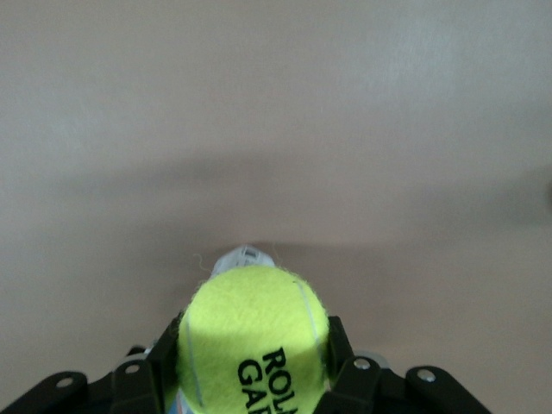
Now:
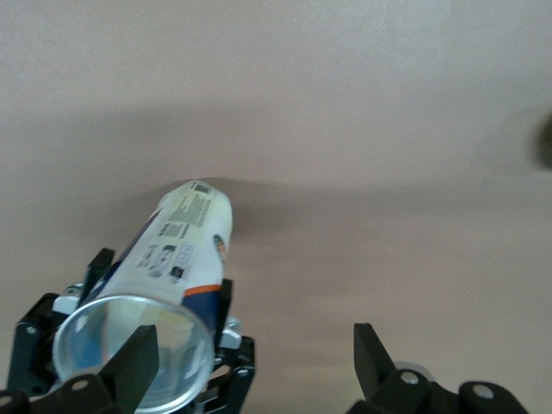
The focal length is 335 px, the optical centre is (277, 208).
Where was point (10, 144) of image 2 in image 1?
[98, 218]
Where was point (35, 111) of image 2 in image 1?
[119, 191]
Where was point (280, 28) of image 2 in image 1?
[314, 116]
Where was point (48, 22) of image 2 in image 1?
[133, 125]
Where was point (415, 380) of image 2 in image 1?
on the gripper
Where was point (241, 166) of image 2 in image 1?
[284, 230]
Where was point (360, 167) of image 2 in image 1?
[391, 227]
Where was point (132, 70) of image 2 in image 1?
[194, 156]
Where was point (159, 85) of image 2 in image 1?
[215, 166]
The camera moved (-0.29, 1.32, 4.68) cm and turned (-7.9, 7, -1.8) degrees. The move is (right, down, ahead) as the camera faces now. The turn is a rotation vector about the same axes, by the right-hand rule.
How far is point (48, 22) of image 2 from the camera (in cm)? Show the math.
Same point in image 1: (133, 125)
Lens distortion: small
With the camera's turn undone = (133, 125) rotated by (7.9, -7, 1.8) degrees = (77, 61)
Parallax in y = 61 − 22 = 39 px
Pixels from centre = 61 − 208 = -147 px
Depth = (focal length × move down − pixels from centre × move ahead) / parallax = (335 × 1.32 − (-147) × 4.68) / 39 = (442.2 − (-687.96)) / 39 = 1130.16 / 39 = 29.0 cm
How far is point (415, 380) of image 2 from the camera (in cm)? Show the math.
Same point in image 1: it moves with the camera, so can't triangulate
Estimated depth ≈ 10.1 cm
